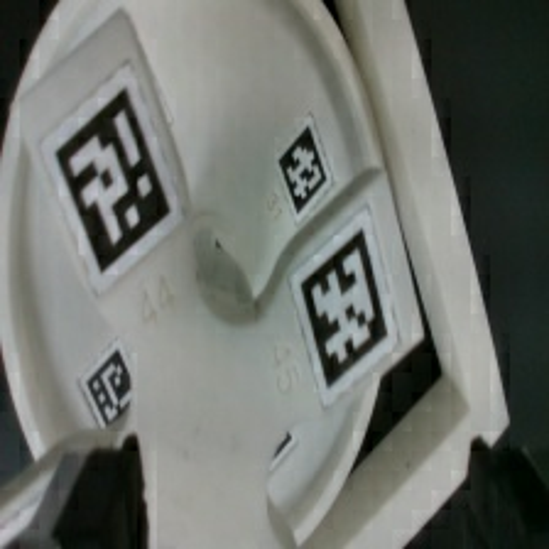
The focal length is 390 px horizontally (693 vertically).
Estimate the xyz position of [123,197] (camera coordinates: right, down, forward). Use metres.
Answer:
(-0.037, -0.010, 0.094)

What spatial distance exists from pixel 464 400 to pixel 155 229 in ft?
0.614

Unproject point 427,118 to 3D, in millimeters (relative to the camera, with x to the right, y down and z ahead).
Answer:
(73, -41, 189)

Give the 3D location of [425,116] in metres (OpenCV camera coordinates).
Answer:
(0.071, -0.042, 0.189)

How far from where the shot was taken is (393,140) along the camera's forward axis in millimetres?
192

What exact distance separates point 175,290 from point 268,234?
11.4 cm

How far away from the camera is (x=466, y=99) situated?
223 mm

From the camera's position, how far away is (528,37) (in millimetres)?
225

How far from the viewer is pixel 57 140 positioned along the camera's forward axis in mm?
90

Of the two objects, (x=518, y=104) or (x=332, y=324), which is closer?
(x=332, y=324)

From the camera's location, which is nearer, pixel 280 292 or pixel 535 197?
pixel 280 292

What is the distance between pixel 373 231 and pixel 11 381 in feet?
0.583

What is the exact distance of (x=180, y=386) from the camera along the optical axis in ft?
0.338

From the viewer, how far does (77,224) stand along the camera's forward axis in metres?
0.093

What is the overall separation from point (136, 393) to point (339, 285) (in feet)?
0.185

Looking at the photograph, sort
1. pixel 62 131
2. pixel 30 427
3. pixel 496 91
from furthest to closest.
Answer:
pixel 496 91 > pixel 30 427 > pixel 62 131

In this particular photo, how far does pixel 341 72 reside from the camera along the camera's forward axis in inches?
7.60

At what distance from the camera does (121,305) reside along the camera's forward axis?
98mm

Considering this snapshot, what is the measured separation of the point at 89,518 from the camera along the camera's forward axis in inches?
2.58

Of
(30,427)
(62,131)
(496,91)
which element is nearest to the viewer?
(62,131)

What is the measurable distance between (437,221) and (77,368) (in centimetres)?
19.1
